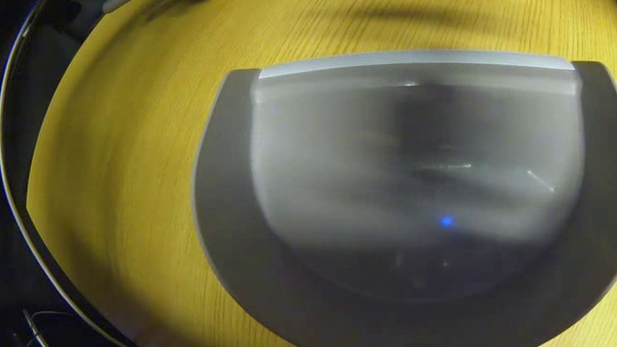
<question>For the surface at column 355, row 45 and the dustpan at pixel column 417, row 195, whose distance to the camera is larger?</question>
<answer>The surface at column 355, row 45.</answer>
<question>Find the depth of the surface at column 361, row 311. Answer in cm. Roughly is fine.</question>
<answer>About 12 cm.</answer>
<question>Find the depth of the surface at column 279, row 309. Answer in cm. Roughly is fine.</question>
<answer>About 12 cm.</answer>
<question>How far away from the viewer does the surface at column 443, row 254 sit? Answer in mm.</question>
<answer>About 126 mm.</answer>
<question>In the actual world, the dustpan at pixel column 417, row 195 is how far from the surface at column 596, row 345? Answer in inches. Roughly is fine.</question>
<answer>About 6 in.</answer>
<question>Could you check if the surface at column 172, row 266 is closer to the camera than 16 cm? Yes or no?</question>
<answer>No.</answer>
